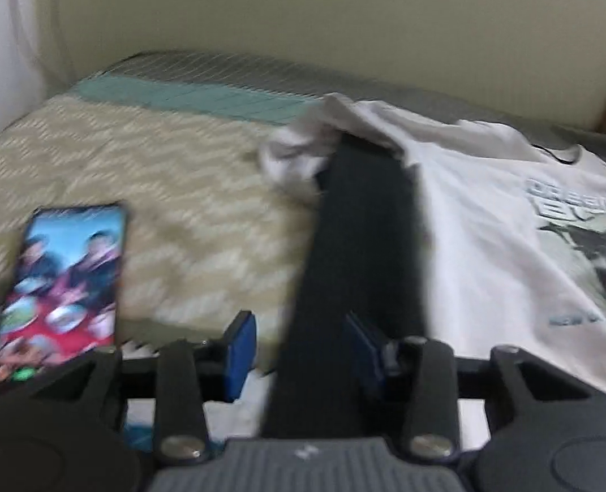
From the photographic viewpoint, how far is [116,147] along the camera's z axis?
326 mm

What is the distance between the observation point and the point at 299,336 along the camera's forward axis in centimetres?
21.0

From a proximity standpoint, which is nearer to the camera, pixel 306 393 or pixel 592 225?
pixel 306 393

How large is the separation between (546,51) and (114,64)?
592 mm

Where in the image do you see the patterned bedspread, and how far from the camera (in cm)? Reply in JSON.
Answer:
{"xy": [182, 184], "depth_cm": 29.9}

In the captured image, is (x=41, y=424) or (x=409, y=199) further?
(x=409, y=199)

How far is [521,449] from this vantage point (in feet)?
0.180

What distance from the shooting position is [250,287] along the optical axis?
0.231 meters

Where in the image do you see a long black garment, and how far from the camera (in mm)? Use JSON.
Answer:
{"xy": [363, 230], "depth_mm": 272}

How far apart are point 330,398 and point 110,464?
5.70 inches

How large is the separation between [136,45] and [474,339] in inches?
21.46

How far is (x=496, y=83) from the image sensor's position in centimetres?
49.2

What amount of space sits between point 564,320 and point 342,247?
0.155 metres

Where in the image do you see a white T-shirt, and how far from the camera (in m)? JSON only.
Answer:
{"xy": [549, 242], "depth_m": 0.293}

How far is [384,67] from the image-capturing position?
505mm

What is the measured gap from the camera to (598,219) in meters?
0.328

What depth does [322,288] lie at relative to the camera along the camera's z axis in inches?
9.27

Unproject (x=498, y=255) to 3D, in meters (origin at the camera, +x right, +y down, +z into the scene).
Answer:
(0.133, 0.008, 0.261)

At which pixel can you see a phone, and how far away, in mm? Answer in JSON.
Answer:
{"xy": [66, 288], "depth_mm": 204}

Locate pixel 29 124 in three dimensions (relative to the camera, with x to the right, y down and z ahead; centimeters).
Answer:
(-27.9, -11.9, 34.2)

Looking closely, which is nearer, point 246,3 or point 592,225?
point 592,225
